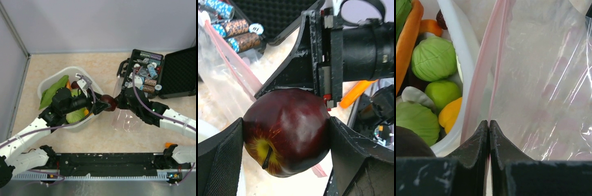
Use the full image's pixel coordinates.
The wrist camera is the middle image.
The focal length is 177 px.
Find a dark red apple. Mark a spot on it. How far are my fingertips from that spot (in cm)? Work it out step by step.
Where the fingertips would meet: pixel (288, 121), depth ≈ 14.9 cm
Dark red apple: pixel (286, 130), depth ≈ 11.6 cm
Forward = object depth - fingertip depth = 11.6 - 14.9 = -3.3 cm
Right of the fingertips ≈ -0.2 cm
Down from the fingertips ≈ 0.2 cm
Total distance = √(forward² + right² + down²) = √((-3.3)² + (-0.2)² + 0.2²) = 3.3 cm
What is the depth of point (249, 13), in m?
0.514
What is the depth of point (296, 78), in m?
0.198
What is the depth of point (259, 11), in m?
0.512
